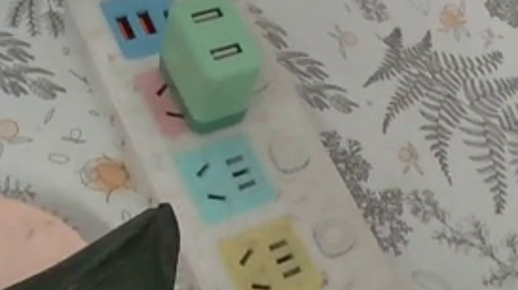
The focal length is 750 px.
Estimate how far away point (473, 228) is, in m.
0.376
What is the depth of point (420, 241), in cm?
36.3
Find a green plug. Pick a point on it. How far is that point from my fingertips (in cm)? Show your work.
Where the fingertips would meet: at (347, 231), depth ≈ 14.9 cm
Green plug: at (211, 61), depth ≈ 28.5 cm
Ahead = object depth - fingertip depth = 28.5 - 14.9 = 13.6 cm
Right of the fingertips ≈ -5.4 cm
Down from the fingertips ≈ -4.7 cm
Straight-line distance = √(ahead² + right² + down²) = √(13.6² + (-5.4)² + (-4.7)²) = 15.4 cm
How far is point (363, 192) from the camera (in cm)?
36.7
